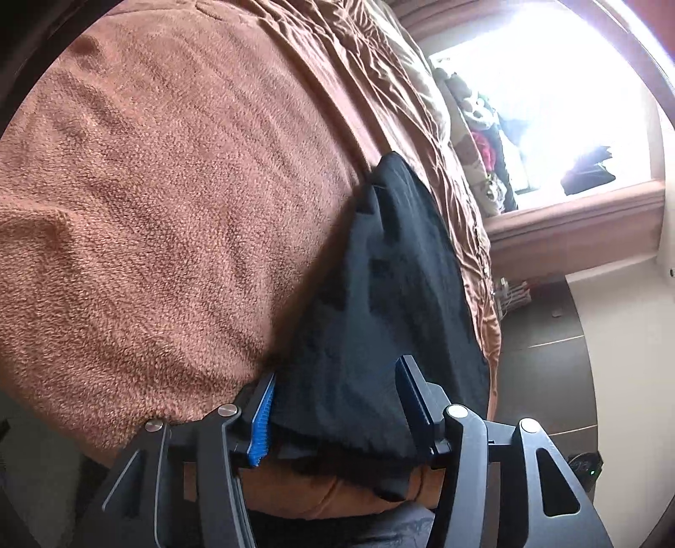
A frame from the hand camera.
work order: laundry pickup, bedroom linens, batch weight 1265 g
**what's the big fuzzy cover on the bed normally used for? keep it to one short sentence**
it's normally used to keep someone warm while they rest or sleep.

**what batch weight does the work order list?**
1265 g

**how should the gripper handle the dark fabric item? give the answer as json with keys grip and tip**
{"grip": "pinch a fold of the fabric between the jaws", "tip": "lift slowly and avoid grabbing the cover underneath"}

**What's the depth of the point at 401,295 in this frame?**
around 17.6cm

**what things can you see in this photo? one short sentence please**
a brown fleecy blanket on a bed, a piece of dark cloth, a bright window, a dark cabinet and black gripper jaws.

